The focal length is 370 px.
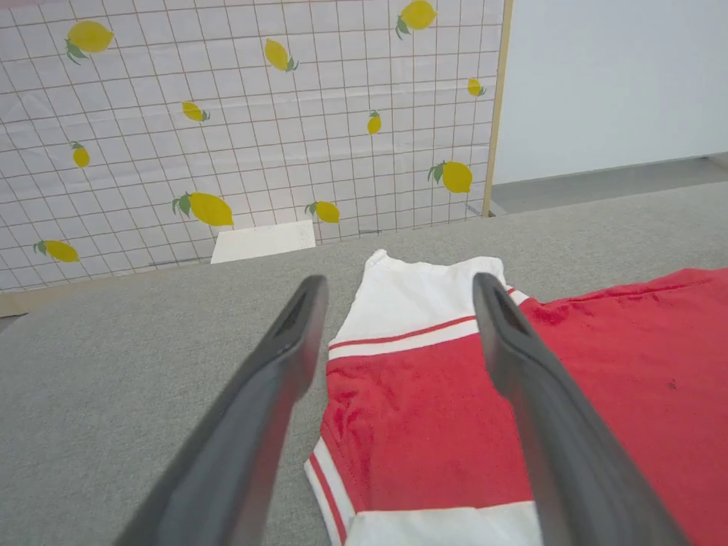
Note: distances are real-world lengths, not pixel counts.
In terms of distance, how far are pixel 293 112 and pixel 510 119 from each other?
0.652 m

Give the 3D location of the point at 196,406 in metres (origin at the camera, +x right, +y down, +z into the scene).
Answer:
(-0.108, 0.087, 0.247)

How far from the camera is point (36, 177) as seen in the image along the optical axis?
2.465 feet

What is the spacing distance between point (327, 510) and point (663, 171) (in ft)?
5.583

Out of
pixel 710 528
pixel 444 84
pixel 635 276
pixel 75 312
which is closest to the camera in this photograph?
pixel 710 528

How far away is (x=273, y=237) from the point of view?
2.849 feet

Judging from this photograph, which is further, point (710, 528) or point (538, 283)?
point (538, 283)

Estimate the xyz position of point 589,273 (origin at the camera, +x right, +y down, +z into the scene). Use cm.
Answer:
(20.2, 0.0, 31.8)

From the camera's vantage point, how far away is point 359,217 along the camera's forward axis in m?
0.939

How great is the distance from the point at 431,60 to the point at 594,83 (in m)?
0.615

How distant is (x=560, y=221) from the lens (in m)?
0.410

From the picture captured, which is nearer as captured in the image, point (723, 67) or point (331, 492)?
point (331, 492)

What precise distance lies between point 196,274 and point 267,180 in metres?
0.504

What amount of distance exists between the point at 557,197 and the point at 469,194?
0.450m

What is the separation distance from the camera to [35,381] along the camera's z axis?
0.949ft

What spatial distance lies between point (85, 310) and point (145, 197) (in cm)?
54.0

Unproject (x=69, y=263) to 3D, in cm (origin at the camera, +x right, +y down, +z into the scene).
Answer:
(-68.2, -2.3, 87.6)

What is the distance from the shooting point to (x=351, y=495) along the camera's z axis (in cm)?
19.2

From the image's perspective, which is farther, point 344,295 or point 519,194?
point 519,194

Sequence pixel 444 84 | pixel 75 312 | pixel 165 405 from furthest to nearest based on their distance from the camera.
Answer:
pixel 444 84, pixel 75 312, pixel 165 405

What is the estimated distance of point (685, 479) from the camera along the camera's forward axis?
0.179 meters

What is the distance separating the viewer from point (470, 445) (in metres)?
0.204

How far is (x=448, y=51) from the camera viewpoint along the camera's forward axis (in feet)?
2.461
